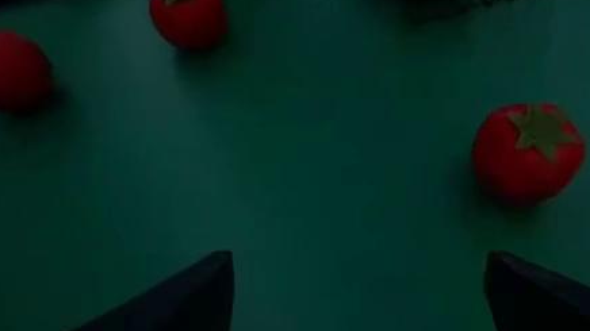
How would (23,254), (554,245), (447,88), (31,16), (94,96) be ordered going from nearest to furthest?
(554,245)
(23,254)
(447,88)
(94,96)
(31,16)

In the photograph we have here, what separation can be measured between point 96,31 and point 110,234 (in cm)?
25.5

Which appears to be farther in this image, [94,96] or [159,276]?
[94,96]

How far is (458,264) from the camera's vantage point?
0.288 meters

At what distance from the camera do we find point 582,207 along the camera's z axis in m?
0.300

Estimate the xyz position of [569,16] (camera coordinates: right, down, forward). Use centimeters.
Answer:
(26.5, -14.4, 41.6)

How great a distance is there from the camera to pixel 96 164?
1.241ft

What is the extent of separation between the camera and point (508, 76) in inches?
14.99

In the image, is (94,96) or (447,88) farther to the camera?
(94,96)

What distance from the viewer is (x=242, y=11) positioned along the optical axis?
18.76 inches

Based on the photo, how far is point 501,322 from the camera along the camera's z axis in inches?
3.69

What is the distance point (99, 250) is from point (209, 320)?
27.5 centimetres

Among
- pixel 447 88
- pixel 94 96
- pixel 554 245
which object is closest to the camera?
pixel 554 245

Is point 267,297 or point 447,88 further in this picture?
point 447,88

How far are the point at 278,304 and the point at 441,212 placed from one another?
5.25 inches

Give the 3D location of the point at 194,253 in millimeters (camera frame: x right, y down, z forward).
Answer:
(-72, 64, 318)

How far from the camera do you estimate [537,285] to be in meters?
0.081

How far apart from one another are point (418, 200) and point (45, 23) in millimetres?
447

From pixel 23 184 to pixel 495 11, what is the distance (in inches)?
18.07

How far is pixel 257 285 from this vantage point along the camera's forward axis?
0.298 metres

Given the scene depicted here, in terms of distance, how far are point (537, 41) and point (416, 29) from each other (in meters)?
0.113

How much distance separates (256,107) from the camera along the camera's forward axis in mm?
394

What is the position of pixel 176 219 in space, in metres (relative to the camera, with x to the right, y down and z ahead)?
(-0.089, 0.041, 0.336)
